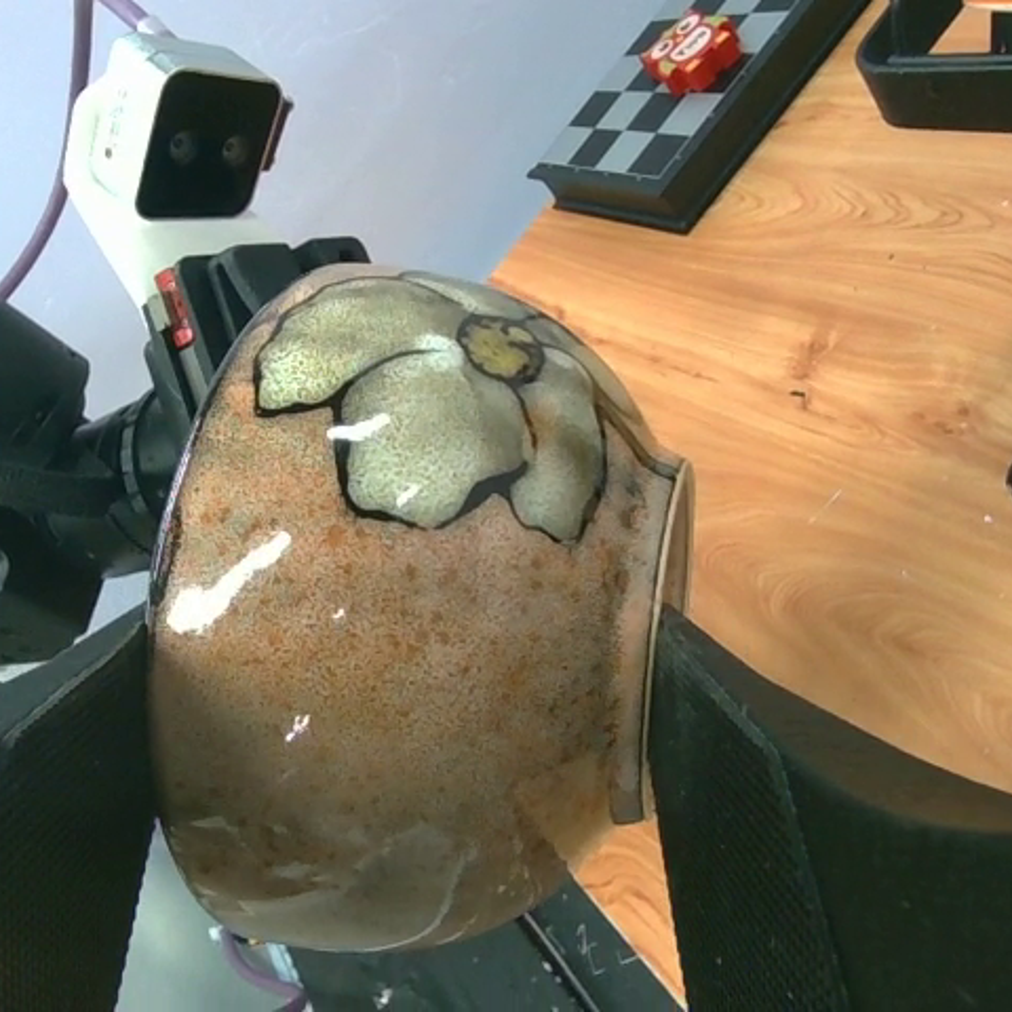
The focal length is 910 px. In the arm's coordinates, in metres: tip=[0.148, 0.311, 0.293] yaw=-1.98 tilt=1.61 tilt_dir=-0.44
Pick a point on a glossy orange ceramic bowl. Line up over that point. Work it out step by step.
Glossy orange ceramic bowl: at (422, 559)
Going straight down, the gripper lands at: (941, 995)
Offset right in the image ≈ 0.024 m, ignoring height (the point only appears left of the landing spot because of the viewpoint)
Offset up in the image ≈ -0.015 m, ignoring height (the point only appears above the landing spot because of the viewpoint)
Image right, in the arm's axes = (cos(yaw), sin(yaw)) = (cos(-1.98), sin(-1.98)) = (-0.398, -0.917)
Image up, in the arm's axes = (-sin(yaw), cos(yaw)) = (0.917, -0.398)
Move = offset right × image right + offset up × image up = 0.024 × (-0.398, -0.917) + (-0.015) × (0.917, -0.398) = (-0.023, -0.016) m
New position = tip + move = (0.148, 0.311) + (-0.023, -0.016) = (0.125, 0.295) m
Length of the move = √((-0.023)² + (-0.016)²) = 0.028 m
Lined up before the move (within 0.02 m)? 0.028 ≥ 0.02, so no
